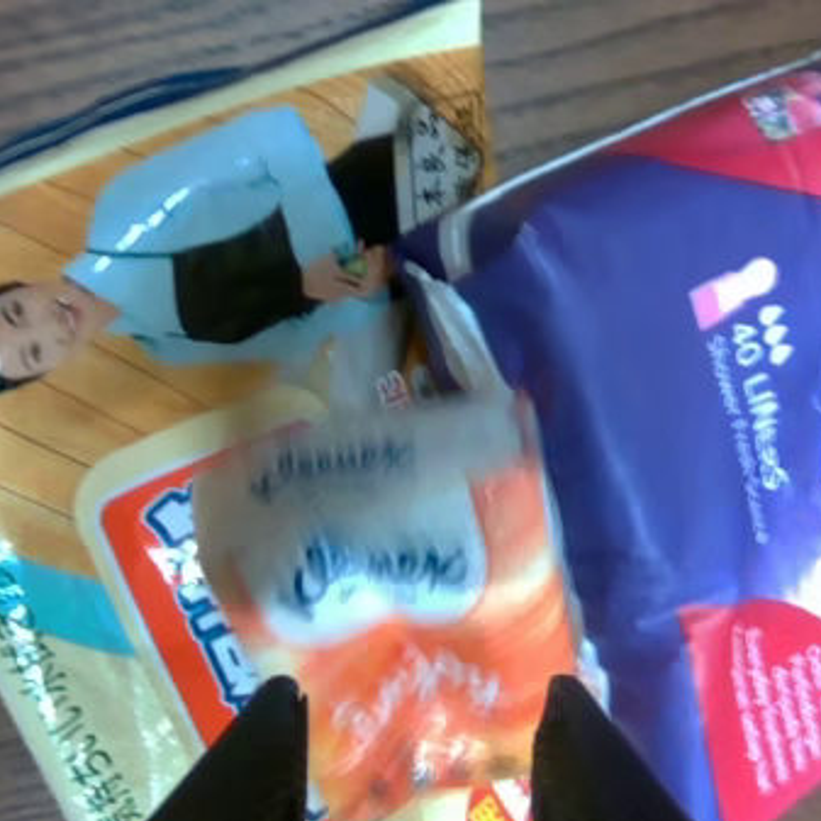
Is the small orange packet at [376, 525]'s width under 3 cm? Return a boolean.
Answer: False
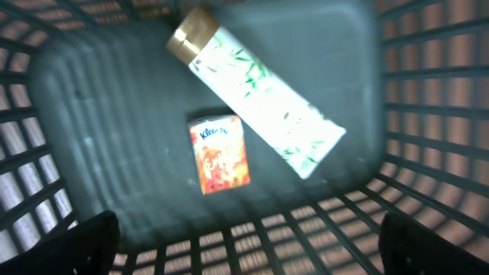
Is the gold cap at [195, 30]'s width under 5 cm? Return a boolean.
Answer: True
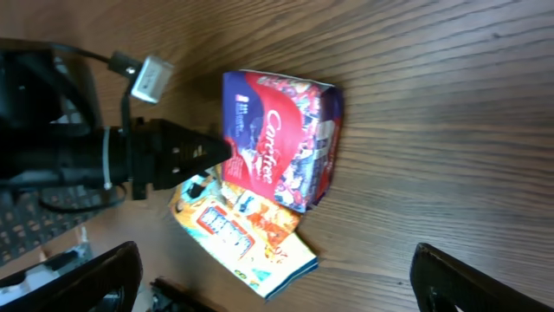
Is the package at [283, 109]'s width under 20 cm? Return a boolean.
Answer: True
